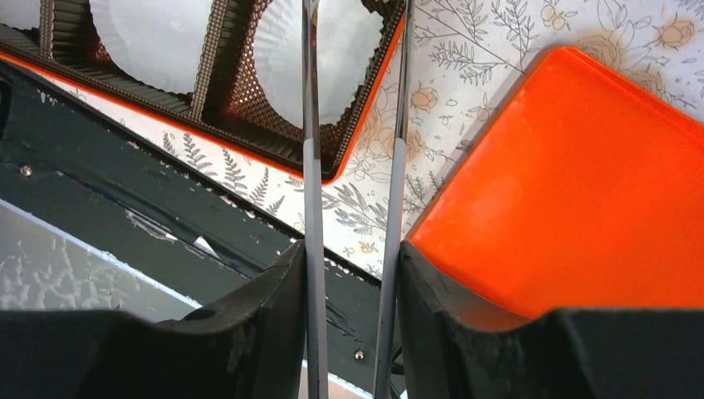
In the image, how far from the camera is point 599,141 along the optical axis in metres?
0.271

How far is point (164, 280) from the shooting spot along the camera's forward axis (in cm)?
35.3

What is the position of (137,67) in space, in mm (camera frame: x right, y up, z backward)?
(-163, 102, -266)

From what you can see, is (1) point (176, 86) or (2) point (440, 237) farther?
(2) point (440, 237)

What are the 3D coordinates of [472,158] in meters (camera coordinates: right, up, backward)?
(0.091, 0.035, -0.278)

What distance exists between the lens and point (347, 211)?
0.312 metres

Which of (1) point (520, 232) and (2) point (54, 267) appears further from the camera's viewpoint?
(2) point (54, 267)

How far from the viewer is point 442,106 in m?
0.273

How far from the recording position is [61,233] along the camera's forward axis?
34.2 cm

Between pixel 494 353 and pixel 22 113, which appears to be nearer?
pixel 494 353

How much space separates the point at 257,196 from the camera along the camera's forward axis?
31.3 cm

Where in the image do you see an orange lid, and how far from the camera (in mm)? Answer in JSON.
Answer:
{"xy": [581, 191], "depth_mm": 286}

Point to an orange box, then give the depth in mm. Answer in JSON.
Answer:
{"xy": [365, 109], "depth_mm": 223}

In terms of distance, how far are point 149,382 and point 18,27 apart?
347 millimetres

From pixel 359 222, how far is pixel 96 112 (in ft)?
0.807

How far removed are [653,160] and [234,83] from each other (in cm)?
32.5

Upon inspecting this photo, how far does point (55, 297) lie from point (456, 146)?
43.1 cm

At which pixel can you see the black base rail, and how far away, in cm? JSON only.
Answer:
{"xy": [124, 191], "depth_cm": 32.1}

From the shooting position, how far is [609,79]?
250 mm

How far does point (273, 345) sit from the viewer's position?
0.076 meters
